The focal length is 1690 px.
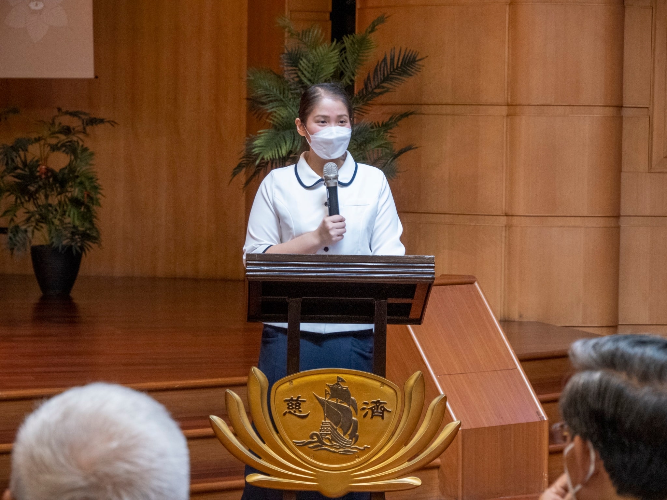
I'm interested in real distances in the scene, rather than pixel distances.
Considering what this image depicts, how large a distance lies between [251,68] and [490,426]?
167 inches

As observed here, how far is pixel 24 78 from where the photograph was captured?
1528 centimetres

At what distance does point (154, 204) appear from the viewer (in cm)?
1565

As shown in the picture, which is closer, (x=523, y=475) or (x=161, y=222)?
(x=523, y=475)

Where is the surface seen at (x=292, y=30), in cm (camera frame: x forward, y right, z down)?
(1064, -26, -138)

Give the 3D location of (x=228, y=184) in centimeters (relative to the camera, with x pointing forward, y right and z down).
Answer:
(1323, -82, -51)

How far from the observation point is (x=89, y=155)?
13.2 m

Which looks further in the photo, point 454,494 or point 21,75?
point 21,75

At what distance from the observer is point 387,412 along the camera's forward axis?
4297 mm

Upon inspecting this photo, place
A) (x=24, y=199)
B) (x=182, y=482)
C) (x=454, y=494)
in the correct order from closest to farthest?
(x=182, y=482) < (x=454, y=494) < (x=24, y=199)

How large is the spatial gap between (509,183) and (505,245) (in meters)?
0.40

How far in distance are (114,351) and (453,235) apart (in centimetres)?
275

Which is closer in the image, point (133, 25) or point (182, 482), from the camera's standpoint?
point (182, 482)

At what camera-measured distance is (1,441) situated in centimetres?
657

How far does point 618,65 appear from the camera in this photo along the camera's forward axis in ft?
34.9

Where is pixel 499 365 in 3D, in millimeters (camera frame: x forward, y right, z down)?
(7789, 765, 532)

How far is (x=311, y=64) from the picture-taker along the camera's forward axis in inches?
409

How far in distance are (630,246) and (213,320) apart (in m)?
2.81

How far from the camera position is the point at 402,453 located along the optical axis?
4.29 metres

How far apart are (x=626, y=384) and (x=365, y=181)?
271 centimetres

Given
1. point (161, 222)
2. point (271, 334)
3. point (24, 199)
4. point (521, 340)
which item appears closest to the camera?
point (271, 334)

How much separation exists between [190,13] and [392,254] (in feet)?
35.5

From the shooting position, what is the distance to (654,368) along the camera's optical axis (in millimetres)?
2143
